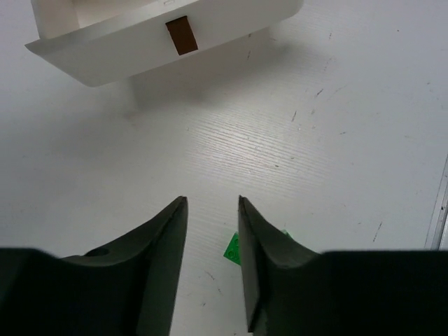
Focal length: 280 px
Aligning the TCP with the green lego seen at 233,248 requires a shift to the right.
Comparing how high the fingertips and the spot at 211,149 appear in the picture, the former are lower.
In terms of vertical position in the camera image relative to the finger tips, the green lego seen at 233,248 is further down.
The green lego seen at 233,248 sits 0.33 m from the camera.
